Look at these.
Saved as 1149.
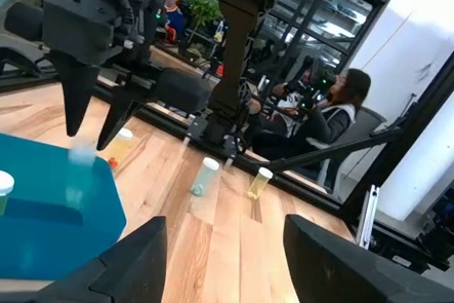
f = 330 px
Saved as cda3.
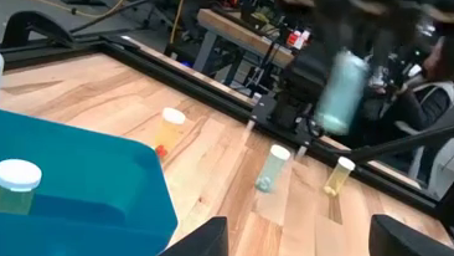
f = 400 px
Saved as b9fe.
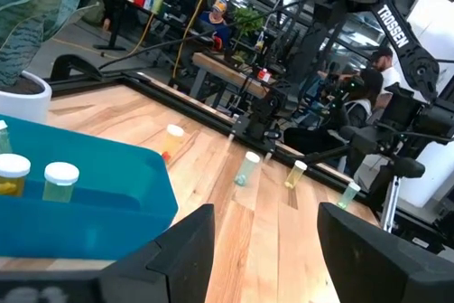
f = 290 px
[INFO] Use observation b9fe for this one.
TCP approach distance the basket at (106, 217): 13 centimetres
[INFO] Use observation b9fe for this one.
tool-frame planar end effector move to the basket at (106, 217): 13 centimetres left, 7 centimetres down
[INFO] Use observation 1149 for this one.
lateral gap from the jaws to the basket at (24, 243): 15 centimetres left
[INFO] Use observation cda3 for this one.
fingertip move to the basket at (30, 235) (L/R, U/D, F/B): 16 centimetres left, 7 centimetres down, 12 centimetres forward
